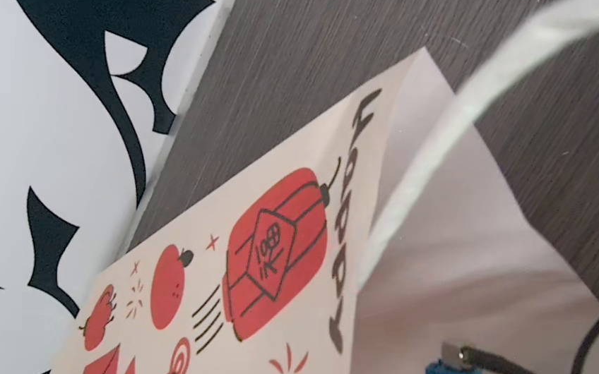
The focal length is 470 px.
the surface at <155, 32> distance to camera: 40 centimeters
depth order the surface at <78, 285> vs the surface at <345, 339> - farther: the surface at <78, 285>
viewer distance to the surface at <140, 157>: 45 centimeters
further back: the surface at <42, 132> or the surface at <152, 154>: the surface at <152, 154>
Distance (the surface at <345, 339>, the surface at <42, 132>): 35 centimeters
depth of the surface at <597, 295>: 23 centimeters
